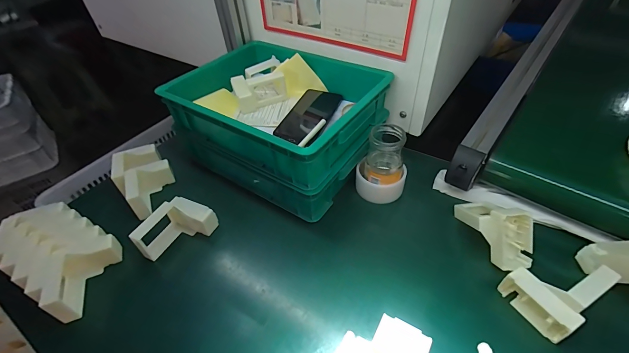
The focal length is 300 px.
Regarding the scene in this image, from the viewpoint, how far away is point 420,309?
40.3 centimetres

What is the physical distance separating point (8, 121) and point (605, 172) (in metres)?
1.792

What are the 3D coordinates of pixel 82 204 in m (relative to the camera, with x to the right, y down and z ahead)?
(-0.421, 0.050, 0.550)

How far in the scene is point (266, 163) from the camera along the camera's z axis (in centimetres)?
46.7

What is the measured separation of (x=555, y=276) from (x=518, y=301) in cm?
7.5

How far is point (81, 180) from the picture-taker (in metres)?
0.852

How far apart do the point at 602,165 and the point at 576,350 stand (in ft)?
0.878

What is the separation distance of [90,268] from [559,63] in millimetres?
889

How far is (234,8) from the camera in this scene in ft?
2.032

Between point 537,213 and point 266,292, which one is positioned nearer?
point 266,292

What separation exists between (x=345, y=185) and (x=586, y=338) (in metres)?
0.367

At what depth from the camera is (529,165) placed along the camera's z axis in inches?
19.72

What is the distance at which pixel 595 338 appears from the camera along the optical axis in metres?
0.354

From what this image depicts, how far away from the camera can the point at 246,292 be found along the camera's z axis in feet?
1.363

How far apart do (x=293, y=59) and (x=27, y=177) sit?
142.4 cm

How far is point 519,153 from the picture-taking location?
50.8 cm

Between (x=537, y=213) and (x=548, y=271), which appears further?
(x=537, y=213)

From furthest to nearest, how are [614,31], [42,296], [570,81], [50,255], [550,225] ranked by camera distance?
[614,31] > [570,81] > [550,225] > [50,255] > [42,296]

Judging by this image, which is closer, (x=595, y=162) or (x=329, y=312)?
(x=329, y=312)

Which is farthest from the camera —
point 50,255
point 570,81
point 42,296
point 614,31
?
point 614,31

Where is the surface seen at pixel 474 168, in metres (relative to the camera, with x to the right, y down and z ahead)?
(0.243, -0.012, 0.460)

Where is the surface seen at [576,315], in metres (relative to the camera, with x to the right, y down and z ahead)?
(0.290, 0.155, 0.335)

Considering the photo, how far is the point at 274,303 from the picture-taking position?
407 mm
